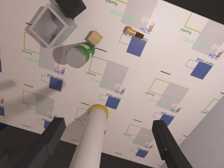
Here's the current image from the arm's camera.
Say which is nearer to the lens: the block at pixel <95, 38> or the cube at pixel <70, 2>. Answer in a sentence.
Of the block at pixel <95, 38> and the cube at pixel <70, 2>, the camera is closer to the cube.
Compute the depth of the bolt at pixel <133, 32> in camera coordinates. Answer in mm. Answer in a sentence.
The bolt at pixel <133, 32> sits 353 mm from the camera.
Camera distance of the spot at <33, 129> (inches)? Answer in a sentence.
Relative to the camera, the spot at <33, 129> sits at a depth of 24.2 in.
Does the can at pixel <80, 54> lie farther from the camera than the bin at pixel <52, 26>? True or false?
False.
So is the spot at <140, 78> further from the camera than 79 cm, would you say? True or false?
False.
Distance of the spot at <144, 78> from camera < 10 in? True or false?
False.
